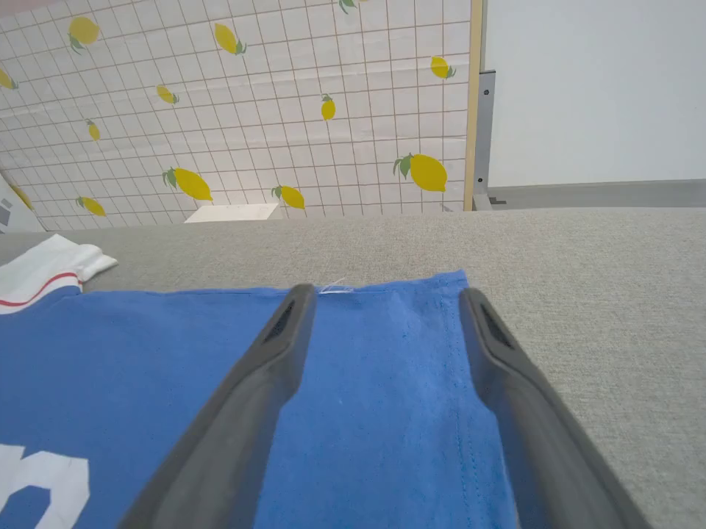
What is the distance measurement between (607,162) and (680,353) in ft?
2.97

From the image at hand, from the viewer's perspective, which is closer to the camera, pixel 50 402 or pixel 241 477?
pixel 241 477

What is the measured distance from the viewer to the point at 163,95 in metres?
0.81

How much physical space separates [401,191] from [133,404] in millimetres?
723

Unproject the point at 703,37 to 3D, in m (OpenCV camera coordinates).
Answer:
(0.737, -0.481, 0.690)

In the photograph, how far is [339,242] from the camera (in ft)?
1.05

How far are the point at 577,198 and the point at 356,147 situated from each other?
624mm

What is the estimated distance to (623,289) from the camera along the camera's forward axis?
222 millimetres

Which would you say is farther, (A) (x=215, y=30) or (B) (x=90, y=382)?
(A) (x=215, y=30)

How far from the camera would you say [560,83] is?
2.629ft

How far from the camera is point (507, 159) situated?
92.6cm

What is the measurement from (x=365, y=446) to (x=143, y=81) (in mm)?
918

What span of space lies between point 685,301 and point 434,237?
17.3 centimetres

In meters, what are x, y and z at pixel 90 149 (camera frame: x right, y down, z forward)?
(-0.651, -0.287, 0.930)

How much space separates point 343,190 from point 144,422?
2.400 ft

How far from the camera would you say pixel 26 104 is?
0.88 m

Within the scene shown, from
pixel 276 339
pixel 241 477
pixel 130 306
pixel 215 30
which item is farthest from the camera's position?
pixel 215 30

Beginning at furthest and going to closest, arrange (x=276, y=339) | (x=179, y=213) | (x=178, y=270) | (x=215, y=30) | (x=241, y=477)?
1. (x=179, y=213)
2. (x=215, y=30)
3. (x=178, y=270)
4. (x=276, y=339)
5. (x=241, y=477)

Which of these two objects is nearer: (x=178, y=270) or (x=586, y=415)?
(x=586, y=415)

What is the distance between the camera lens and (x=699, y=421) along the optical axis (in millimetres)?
146

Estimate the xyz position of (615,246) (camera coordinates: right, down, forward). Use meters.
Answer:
(0.199, -0.014, 0.262)

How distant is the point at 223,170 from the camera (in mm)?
898

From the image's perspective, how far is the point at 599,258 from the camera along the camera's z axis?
25.3cm
